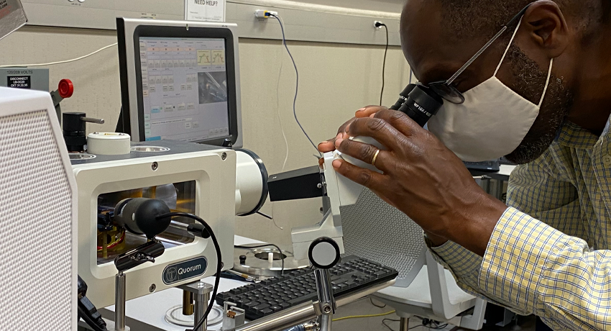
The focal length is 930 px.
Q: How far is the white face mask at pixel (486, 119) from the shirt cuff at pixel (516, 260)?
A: 19.6 cm
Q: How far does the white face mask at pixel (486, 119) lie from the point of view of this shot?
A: 117.9 cm
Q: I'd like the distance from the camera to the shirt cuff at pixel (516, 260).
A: 107.9 cm
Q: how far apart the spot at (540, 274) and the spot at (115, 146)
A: 52.6 cm
